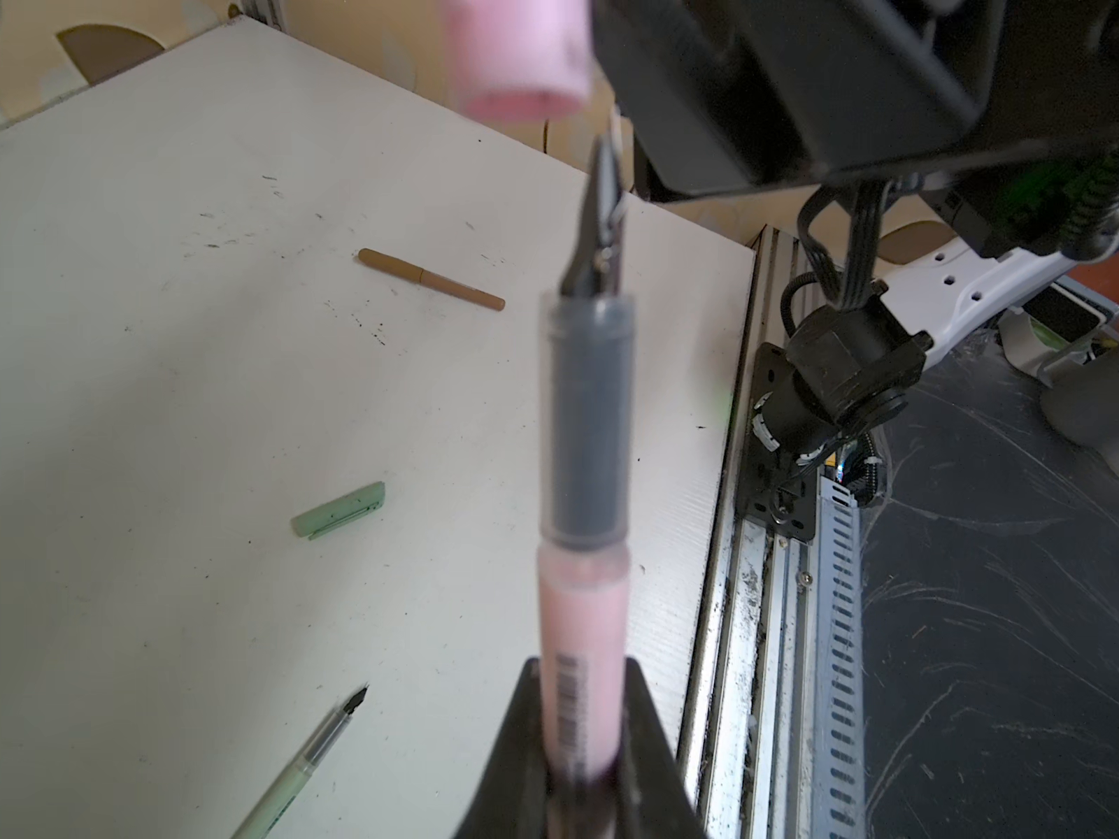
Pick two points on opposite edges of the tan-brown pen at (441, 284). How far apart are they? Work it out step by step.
Physical size ≈ 14.1 cm
Edges: (358, 253), (503, 307)
Apparent size = √((503 - 358)² + (307 - 253)²) = 155 px
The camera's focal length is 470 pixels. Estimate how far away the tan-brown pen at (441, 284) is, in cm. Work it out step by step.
Depth = focal length × physical size / apparent size = 470 × 14.1 / 155 = 42.8 cm
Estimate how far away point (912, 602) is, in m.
0.40
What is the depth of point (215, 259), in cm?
40.3
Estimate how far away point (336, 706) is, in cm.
27.5
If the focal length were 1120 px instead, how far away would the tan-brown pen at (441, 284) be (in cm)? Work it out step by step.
Depth = focal length × physical size / apparent size = 1120 × 14.1 / 155 = 101.9 cm
